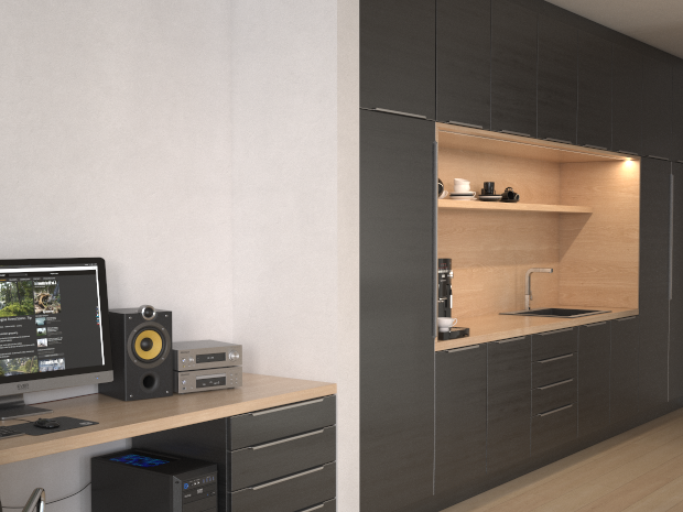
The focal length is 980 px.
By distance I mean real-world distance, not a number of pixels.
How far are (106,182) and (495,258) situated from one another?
123 inches

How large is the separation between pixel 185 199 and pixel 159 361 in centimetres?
79

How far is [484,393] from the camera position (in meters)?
5.01

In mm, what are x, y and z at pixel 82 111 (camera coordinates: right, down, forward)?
(-984, -547, 3751)

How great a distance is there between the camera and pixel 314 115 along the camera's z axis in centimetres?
409

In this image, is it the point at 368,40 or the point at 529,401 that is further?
the point at 529,401

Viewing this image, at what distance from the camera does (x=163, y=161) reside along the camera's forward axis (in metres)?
4.07

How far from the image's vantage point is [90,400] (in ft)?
12.0

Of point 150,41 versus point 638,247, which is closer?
point 150,41

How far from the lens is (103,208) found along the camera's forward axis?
3832mm

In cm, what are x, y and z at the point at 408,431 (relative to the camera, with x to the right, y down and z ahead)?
(31, 81, 446)

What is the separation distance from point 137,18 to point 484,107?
1.85 meters

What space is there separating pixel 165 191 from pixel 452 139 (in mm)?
1800

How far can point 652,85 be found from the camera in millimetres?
6819

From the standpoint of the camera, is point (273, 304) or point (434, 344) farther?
point (434, 344)

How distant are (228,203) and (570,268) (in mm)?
3398

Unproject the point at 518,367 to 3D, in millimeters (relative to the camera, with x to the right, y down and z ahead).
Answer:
(967, 609, 5308)

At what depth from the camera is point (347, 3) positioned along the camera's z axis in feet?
13.3

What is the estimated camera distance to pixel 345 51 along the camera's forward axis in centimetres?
405

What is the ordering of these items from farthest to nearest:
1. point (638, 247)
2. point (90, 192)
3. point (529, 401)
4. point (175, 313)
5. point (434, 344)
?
point (638, 247), point (529, 401), point (434, 344), point (175, 313), point (90, 192)

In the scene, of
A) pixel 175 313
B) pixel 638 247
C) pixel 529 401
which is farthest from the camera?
pixel 638 247

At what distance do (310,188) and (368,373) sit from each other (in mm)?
837

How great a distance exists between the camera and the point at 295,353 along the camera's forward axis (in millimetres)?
4177
